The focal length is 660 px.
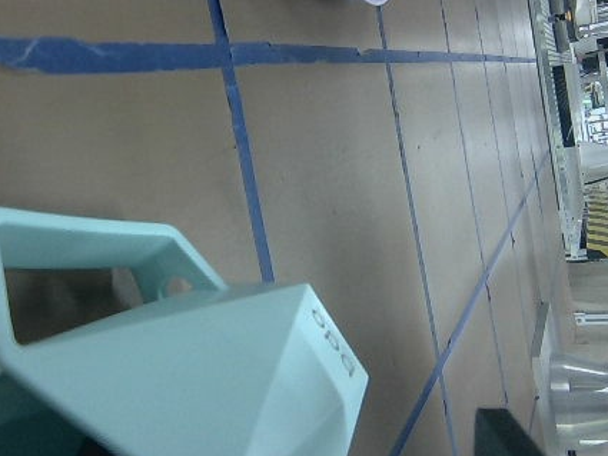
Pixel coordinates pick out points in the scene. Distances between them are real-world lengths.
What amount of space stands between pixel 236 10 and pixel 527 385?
78.2 cm

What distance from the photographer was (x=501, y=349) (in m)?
0.785

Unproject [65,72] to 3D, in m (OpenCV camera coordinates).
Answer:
(-0.068, -0.045, 0.183)

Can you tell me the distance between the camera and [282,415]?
13.3cm

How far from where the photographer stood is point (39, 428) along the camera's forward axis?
0.157 meters

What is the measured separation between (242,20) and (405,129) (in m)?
0.252

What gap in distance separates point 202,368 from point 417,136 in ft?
1.446

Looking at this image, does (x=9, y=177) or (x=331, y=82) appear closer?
(x=9, y=177)

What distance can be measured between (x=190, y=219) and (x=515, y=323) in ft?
2.453

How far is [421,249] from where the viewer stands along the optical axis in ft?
1.694

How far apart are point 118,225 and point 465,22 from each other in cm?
74.3

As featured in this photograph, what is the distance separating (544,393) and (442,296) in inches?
21.40

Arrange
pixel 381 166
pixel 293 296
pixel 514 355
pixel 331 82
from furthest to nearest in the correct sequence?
pixel 514 355 > pixel 381 166 > pixel 331 82 > pixel 293 296

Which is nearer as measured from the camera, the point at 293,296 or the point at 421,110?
the point at 293,296

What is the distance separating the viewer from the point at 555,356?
1121mm

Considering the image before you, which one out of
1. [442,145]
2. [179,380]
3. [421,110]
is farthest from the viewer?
[442,145]

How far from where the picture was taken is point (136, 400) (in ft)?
0.368

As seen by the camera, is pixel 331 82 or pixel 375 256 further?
pixel 375 256

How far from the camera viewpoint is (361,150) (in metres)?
0.414

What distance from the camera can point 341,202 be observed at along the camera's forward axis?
1.224ft

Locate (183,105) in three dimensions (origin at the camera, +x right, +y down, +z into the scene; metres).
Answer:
(-0.044, -0.045, 0.237)

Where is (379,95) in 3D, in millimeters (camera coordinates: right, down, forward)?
(52, -92, 462)

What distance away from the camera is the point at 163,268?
191mm
